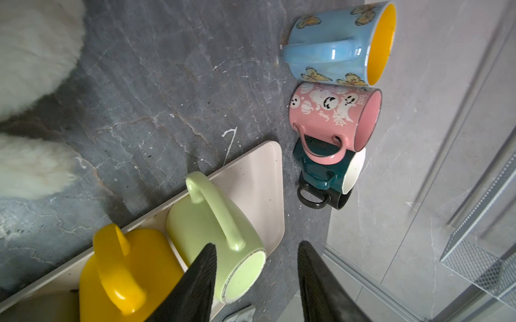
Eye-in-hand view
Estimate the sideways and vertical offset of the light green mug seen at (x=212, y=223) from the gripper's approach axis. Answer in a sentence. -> The alignment correction needed for the light green mug seen at (x=212, y=223) in the end effector's frame is 4.4 cm to the left and 5.2 cm down.
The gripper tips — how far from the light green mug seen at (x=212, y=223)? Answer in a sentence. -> The separation between the fingertips and the light green mug seen at (x=212, y=223) measures 9.8 cm.
